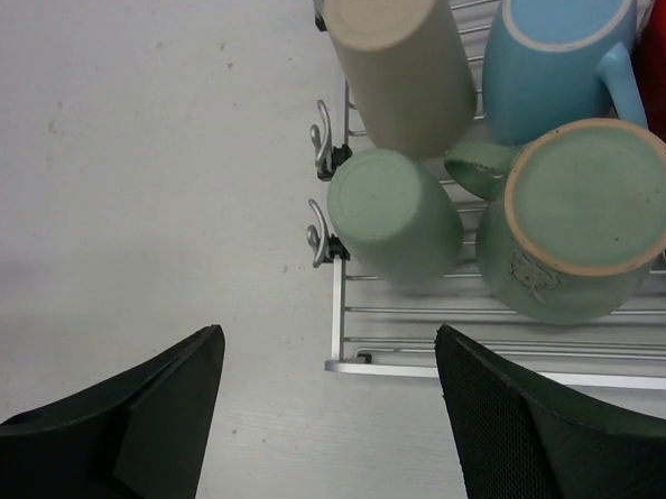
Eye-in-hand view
**Question:** Would turning the camera left reduce the error in centring the light blue mug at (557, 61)?
**Answer:** no

**Question:** Viewing this photo on a small screen that starts at the top and scrolls down, which of the beige cup at (397, 42) or the sage green cup at (392, 215) comes into view first?
**Answer:** the beige cup

**Question:** Facing the camera, which way do I nudge the sage green cup at (392, 215) so it gets nearer the light blue mug, my left or right?
**Answer:** left

**Question:** Taking the top-left corner as the origin, which would have the maximum y pixel coordinate, the sage green cup at (392, 215) or the light blue mug?
**Answer:** the sage green cup

